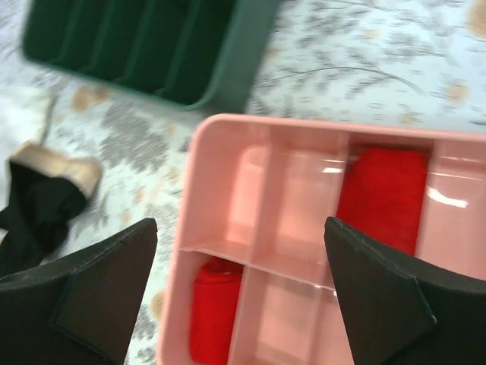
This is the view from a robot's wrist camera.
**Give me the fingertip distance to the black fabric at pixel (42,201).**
35.4 centimetres, roughly.

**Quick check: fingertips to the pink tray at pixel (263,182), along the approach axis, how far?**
Around 10.2 centimetres to go.

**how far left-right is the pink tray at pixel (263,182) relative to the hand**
It's 2.0 centimetres to the right.

